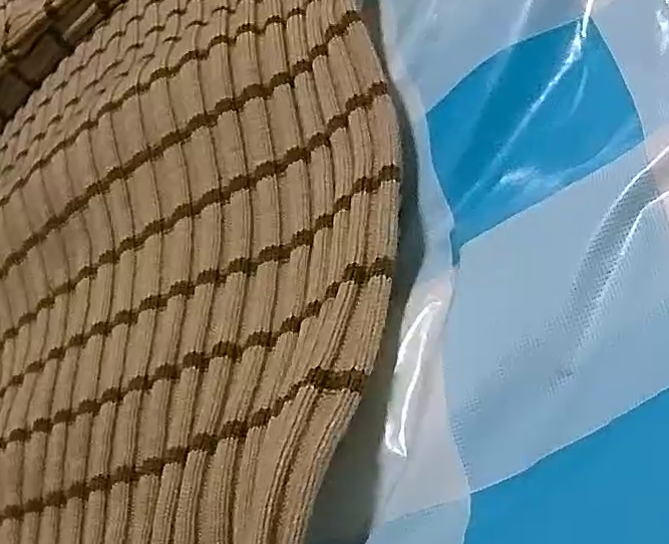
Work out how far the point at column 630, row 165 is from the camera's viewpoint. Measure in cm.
Somewhere near 13.8cm.
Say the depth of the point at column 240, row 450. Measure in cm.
Around 15.3cm.
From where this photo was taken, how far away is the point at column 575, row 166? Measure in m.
Depth: 0.152m.
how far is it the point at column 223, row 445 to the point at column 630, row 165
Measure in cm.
Approximately 10.6cm.
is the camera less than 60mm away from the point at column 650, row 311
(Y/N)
N.
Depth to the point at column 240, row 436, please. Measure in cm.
The camera is 15.8cm from the point at column 240, row 436.
